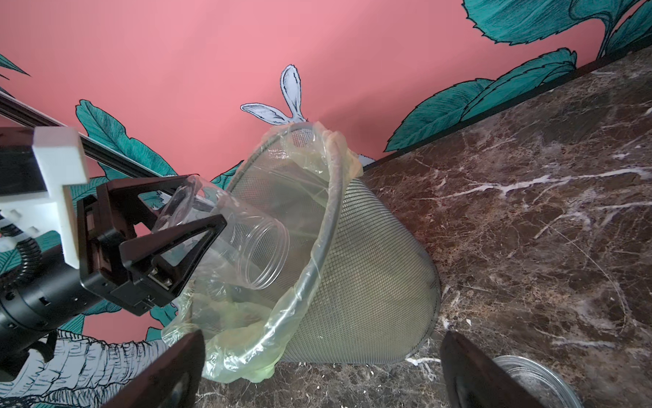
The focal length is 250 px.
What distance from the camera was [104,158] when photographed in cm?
70.2

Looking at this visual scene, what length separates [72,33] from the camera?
454 millimetres

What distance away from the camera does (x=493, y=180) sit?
39.9 cm

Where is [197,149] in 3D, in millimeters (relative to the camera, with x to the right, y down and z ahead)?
(-360, -143, 678)

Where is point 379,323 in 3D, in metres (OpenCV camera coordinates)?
(0.060, 0.124, 0.276)

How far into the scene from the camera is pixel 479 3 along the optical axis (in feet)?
1.185

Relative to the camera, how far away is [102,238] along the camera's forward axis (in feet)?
0.613

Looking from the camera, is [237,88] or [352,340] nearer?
[352,340]

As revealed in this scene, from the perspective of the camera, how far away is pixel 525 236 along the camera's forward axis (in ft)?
1.121

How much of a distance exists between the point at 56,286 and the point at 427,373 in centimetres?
42.0

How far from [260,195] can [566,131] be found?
0.460 m

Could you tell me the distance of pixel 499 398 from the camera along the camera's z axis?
0.066 meters

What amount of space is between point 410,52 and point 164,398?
49.9cm

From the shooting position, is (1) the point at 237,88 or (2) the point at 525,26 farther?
(1) the point at 237,88

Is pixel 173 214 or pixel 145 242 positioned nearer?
pixel 145 242

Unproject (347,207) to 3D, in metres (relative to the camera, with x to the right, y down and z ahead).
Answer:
(0.019, 0.003, 0.224)

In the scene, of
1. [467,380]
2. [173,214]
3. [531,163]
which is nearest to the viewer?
[467,380]

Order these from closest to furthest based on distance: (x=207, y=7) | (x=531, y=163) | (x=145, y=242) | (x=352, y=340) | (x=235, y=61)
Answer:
(x=145, y=242) < (x=352, y=340) < (x=531, y=163) < (x=207, y=7) < (x=235, y=61)

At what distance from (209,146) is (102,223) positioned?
1.689 ft

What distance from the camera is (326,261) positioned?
0.184m

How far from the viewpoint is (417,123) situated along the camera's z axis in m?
0.533

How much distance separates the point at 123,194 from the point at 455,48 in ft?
1.649

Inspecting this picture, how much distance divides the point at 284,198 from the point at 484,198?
12.60 inches
